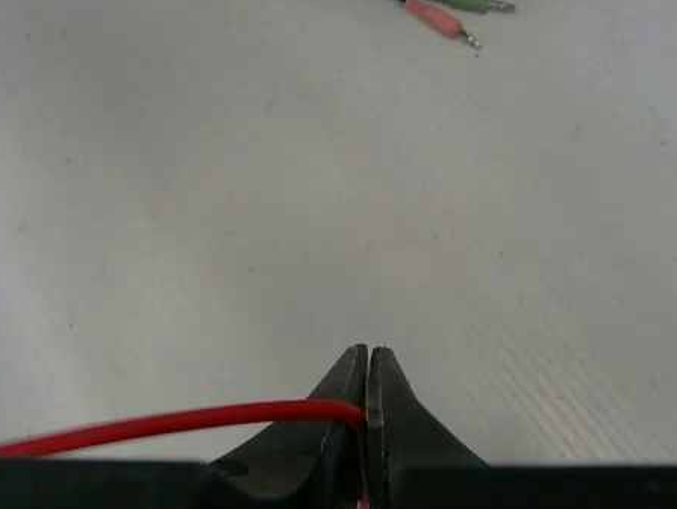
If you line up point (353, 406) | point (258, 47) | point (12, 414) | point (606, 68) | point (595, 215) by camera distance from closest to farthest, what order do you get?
point (353, 406), point (595, 215), point (606, 68), point (12, 414), point (258, 47)

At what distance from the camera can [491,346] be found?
0.254 m

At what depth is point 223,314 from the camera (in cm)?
29.3

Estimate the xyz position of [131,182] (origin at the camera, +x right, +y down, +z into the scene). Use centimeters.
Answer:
(-11.0, -3.8, 33.2)

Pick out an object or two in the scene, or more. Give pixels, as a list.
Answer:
- thin red cable (137, 423)

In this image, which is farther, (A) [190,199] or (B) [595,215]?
(A) [190,199]

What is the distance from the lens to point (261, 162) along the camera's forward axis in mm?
314

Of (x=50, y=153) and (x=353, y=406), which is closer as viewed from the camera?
(x=353, y=406)

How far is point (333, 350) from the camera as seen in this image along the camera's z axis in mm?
273

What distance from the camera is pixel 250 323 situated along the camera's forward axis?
28.8cm

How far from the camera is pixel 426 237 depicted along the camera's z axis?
278 millimetres

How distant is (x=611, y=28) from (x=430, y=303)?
0.163 metres

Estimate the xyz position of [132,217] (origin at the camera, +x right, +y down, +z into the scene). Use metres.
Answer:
(-0.108, -0.019, 0.325)

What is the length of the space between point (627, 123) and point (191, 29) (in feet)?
0.796

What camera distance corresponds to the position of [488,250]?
268 millimetres

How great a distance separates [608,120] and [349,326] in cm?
15.5

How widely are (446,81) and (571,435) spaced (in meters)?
0.180

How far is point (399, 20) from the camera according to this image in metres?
0.319
